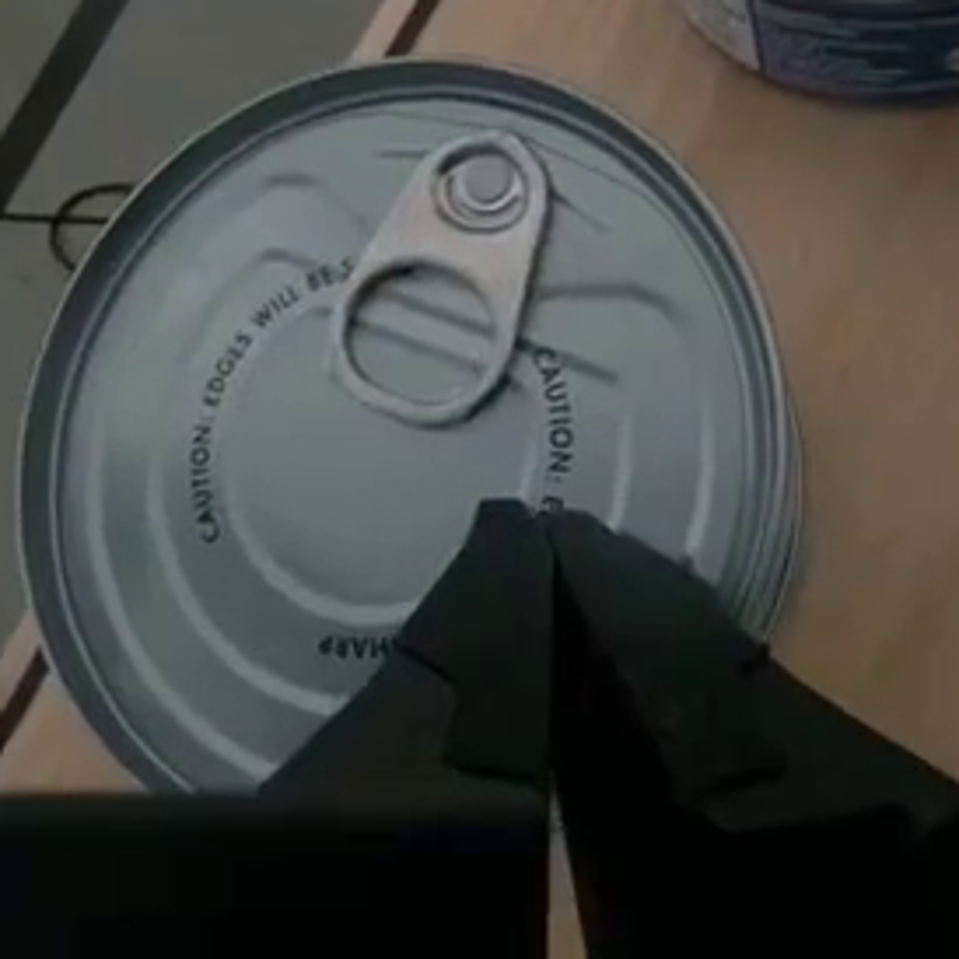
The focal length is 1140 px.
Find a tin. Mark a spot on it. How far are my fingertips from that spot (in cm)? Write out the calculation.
Where the fingertips would meet: pixel (564, 573), depth ≈ 11.0 cm
Tin: pixel (418, 316), depth ≈ 12.4 cm
Forward = object depth - fingertip depth = 12.4 - 11.0 = 1.4 cm
Right of the fingertips ≈ -1.5 cm
Down from the fingertips ≈ -2.5 cm
Total distance = √(forward² + right² + down²) = √(1.4² + (-1.5)² + (-2.5)²) = 3.2 cm
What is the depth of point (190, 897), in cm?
3.6
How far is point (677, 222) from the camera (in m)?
0.123
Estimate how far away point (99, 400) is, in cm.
13.2
